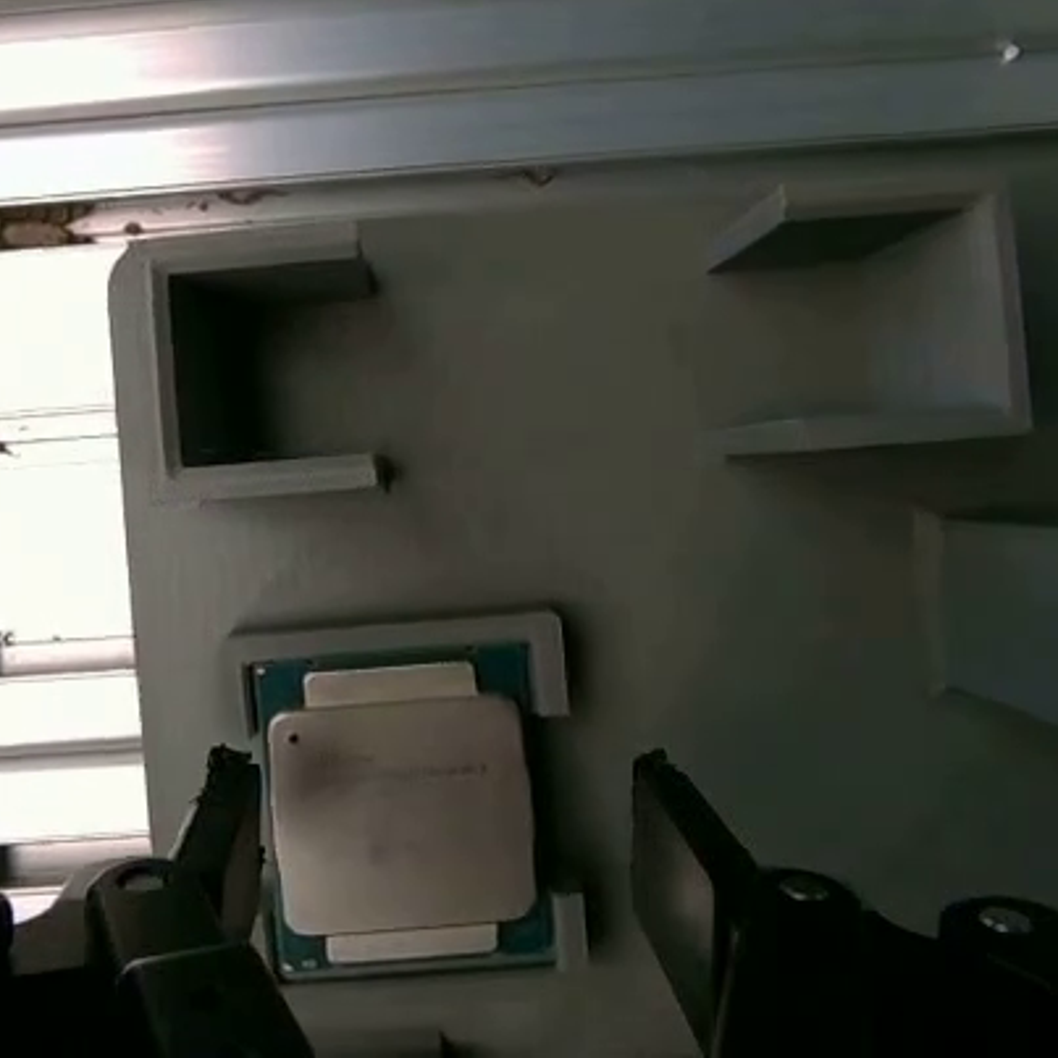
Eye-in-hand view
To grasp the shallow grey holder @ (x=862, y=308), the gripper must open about 0.04 m.
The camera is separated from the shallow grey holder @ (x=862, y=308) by 0.18 m.
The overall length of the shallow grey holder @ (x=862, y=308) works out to 0.05 m.
